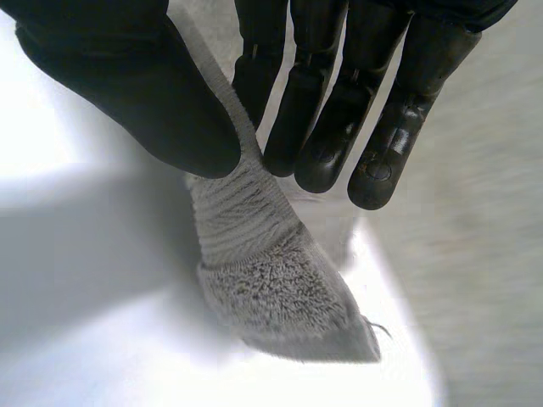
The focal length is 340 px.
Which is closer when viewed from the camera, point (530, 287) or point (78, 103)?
point (78, 103)

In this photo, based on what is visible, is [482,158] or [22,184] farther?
[482,158]

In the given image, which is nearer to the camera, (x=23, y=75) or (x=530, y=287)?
(x=23, y=75)

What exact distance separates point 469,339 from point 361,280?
210mm

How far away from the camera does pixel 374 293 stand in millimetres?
599

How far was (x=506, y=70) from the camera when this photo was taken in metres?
0.503

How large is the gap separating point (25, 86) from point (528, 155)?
655 millimetres

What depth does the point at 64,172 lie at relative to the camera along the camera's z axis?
316mm

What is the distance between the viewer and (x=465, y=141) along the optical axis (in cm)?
54.0

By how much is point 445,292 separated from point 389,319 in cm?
10.7

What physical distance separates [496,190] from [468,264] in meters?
0.131

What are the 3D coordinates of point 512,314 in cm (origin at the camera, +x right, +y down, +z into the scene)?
(39.6, 18.4, 53.7)

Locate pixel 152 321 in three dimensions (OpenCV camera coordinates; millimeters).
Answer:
(-108, 112, 309)

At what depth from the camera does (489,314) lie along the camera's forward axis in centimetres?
55.3

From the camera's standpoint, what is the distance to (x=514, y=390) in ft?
1.805

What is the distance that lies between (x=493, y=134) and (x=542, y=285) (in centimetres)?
24.6

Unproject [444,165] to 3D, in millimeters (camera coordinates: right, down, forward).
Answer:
(295, -59, 559)

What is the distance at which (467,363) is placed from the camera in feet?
1.899

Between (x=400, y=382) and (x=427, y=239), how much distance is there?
244 millimetres

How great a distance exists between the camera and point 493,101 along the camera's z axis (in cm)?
51.5

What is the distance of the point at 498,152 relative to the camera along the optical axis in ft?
1.704
